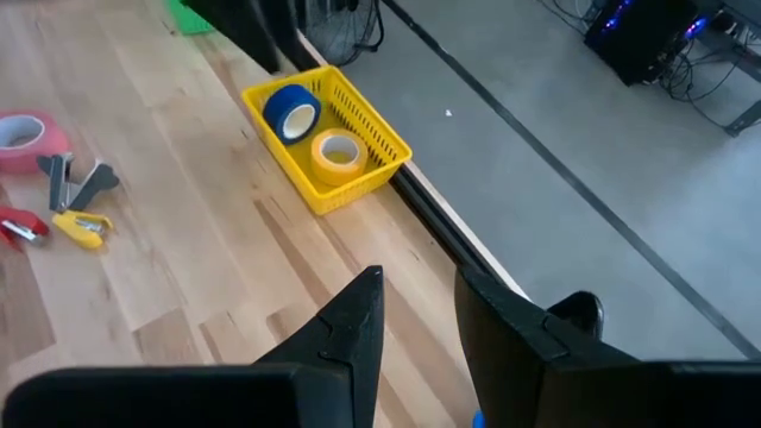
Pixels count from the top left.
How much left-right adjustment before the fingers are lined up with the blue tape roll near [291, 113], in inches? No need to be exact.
Close to 4 in to the left.

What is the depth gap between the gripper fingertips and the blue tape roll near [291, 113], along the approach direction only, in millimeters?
Still 303 mm.

